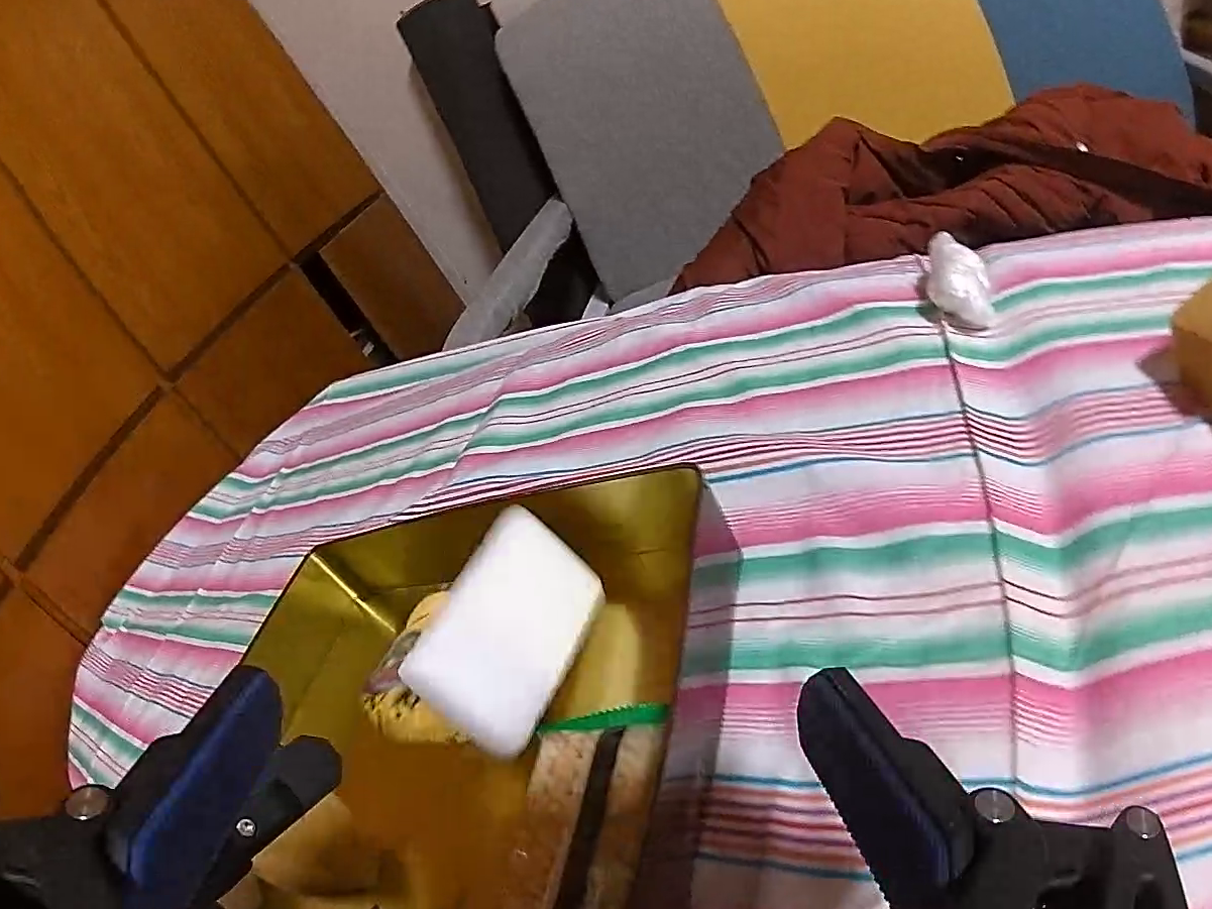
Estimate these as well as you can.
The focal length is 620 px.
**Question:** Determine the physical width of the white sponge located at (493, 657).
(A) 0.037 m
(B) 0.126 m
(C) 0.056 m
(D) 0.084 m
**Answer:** C

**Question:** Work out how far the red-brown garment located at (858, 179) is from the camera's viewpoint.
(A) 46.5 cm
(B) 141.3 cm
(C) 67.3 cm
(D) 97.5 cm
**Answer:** A

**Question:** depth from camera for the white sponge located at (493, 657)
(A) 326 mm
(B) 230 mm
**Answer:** B

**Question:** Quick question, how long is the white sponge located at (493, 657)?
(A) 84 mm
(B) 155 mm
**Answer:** A

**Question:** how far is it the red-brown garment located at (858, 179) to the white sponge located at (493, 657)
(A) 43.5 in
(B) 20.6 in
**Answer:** B

